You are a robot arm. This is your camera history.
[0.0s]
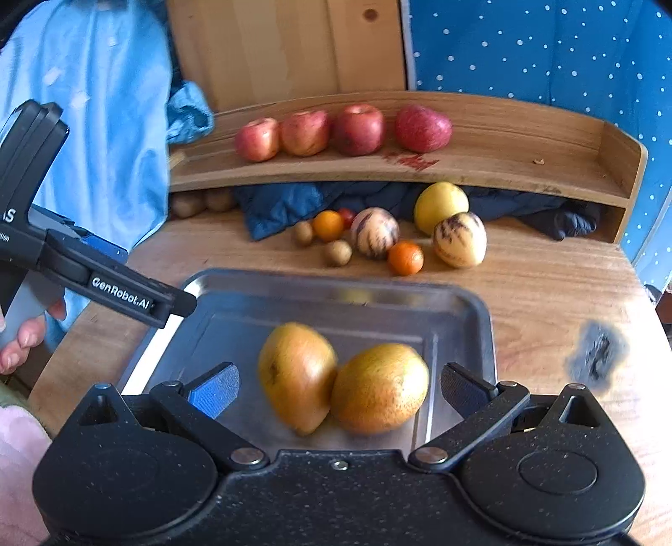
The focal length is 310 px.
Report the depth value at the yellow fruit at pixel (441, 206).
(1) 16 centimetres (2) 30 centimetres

(2)

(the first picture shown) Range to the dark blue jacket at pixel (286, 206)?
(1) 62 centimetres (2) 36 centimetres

(2)

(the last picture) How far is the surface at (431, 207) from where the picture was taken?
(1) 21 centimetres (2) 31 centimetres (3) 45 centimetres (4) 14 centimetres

(2)

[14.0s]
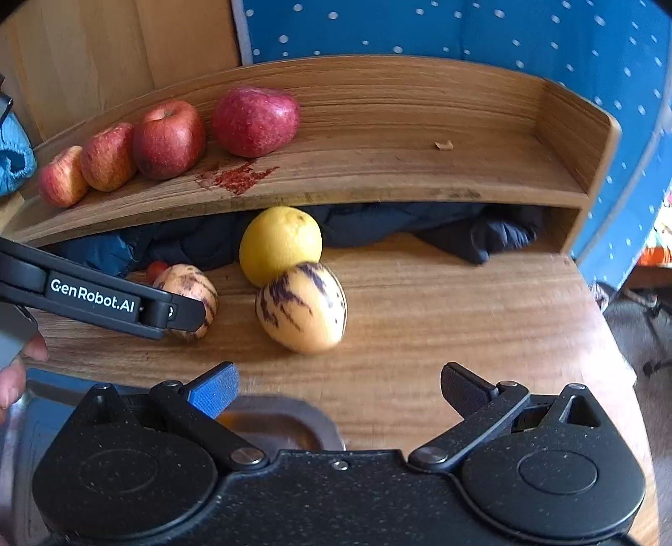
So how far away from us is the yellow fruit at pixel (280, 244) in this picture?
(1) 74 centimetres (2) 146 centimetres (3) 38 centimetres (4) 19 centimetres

(4)

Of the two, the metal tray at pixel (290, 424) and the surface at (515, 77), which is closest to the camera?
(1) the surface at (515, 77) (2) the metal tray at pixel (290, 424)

(2)

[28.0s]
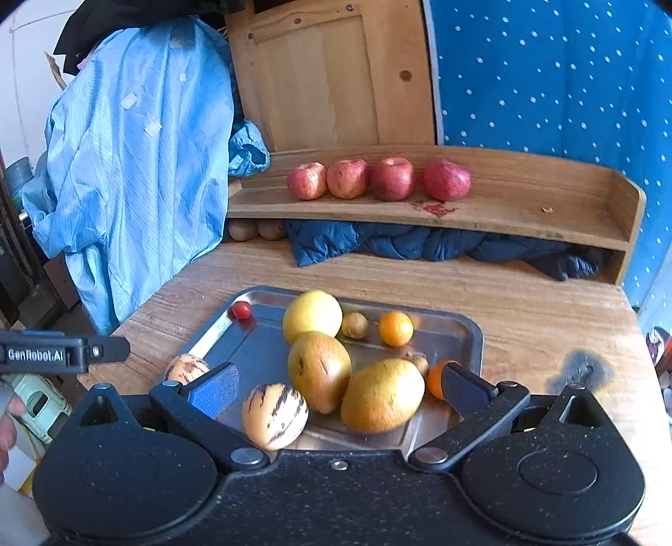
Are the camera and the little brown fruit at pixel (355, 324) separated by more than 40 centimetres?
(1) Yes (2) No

(2)

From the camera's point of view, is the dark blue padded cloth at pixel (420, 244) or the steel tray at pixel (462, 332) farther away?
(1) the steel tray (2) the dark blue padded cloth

(2)

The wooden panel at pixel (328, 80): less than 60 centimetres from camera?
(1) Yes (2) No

(1)

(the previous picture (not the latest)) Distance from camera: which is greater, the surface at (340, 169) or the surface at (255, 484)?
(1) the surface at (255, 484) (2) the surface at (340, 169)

(2)

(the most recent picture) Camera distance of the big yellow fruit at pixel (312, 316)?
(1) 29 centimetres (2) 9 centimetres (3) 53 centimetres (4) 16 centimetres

(1)

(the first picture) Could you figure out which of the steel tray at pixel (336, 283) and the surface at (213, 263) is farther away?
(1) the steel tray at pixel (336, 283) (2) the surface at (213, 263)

(2)

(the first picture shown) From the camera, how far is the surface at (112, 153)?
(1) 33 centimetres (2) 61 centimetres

(1)

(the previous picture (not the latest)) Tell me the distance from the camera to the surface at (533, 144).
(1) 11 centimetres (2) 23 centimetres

(2)

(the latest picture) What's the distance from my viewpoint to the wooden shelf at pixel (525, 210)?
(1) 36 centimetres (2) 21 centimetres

(1)

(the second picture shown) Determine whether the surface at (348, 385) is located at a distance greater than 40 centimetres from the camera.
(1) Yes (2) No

(2)

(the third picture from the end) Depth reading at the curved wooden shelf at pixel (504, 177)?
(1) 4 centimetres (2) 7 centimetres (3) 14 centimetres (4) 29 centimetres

(4)

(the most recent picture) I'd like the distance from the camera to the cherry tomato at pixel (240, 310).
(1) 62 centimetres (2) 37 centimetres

(2)

